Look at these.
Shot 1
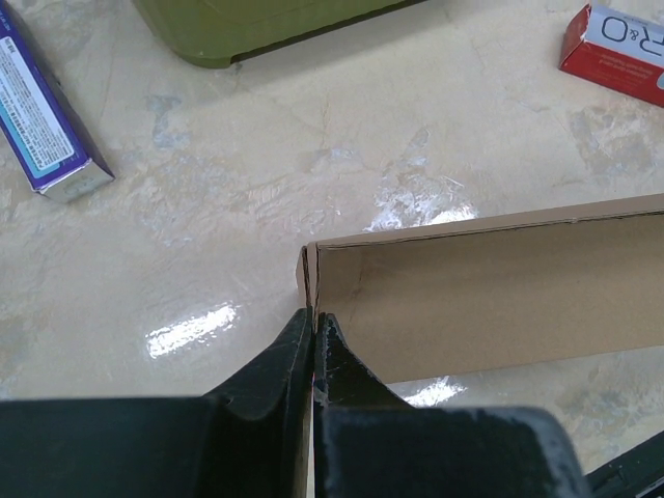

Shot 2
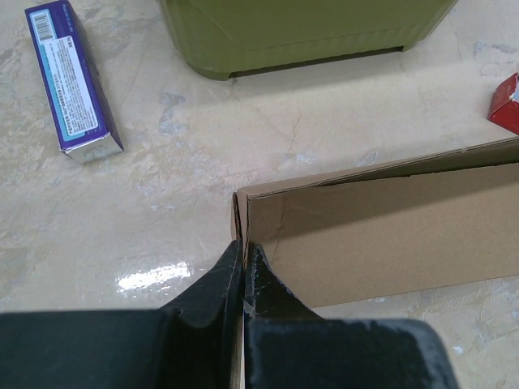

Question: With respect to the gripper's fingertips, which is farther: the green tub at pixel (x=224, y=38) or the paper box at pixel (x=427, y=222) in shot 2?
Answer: green tub

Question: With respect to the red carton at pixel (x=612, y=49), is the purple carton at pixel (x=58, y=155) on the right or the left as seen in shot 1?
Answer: left

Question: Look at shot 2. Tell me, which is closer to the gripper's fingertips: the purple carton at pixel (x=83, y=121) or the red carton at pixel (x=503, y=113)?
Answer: purple carton

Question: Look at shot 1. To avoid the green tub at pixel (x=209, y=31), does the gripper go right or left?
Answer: right

